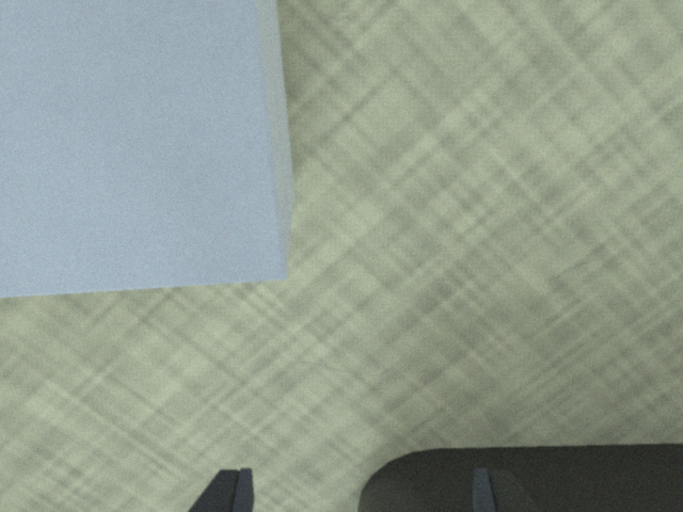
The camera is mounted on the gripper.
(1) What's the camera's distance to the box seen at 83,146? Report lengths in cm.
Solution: approximately 15.0cm
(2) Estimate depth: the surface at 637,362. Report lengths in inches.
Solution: approximately 9.3in
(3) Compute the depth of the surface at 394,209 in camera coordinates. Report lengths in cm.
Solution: approximately 21.1cm
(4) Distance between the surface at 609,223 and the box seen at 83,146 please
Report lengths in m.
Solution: approximately 0.137m
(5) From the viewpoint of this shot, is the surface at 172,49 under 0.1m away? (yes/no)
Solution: no
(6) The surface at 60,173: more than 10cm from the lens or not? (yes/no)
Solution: yes
